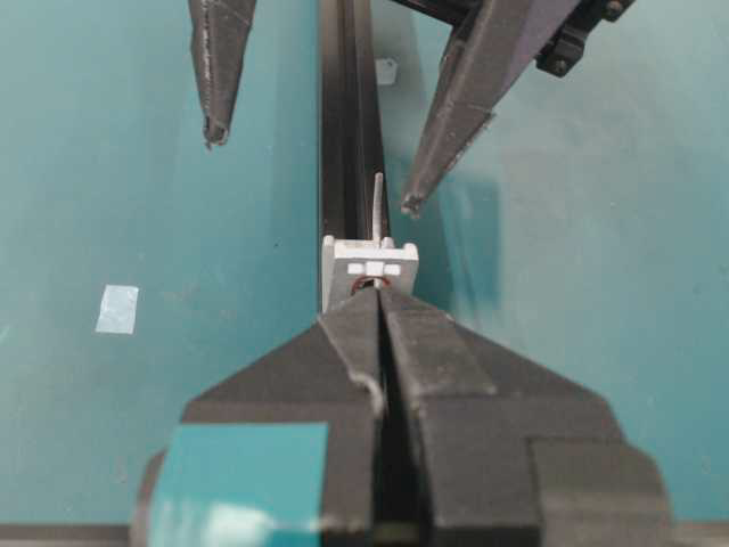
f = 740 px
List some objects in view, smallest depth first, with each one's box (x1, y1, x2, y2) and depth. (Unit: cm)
- white tape piece: [96, 285, 139, 335]; 22.3 cm
- black metal rail: [319, 0, 385, 239]; 23.1 cm

